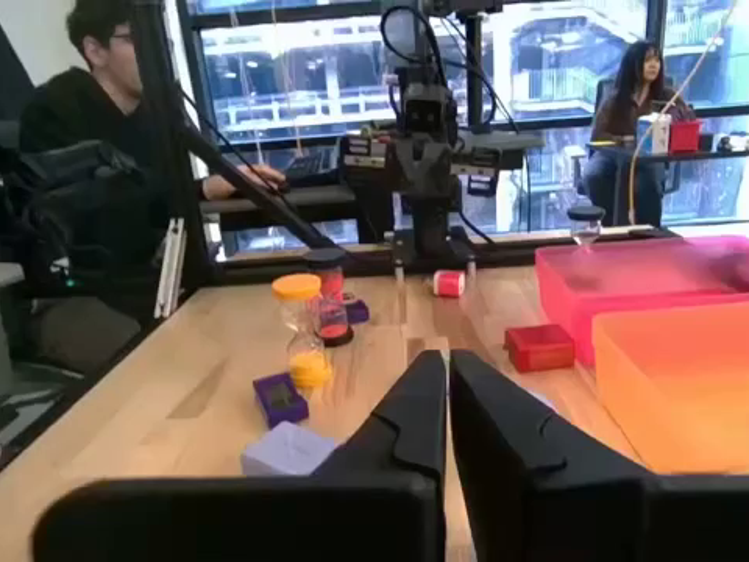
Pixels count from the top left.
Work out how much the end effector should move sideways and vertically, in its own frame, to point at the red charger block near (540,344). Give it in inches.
Aligning the claw with the red charger block near (540,344) in gripper coordinates takes 4.4 inches to the right and 6.3 inches down.
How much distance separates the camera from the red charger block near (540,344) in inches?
The red charger block near (540,344) sits about 18.0 inches away.
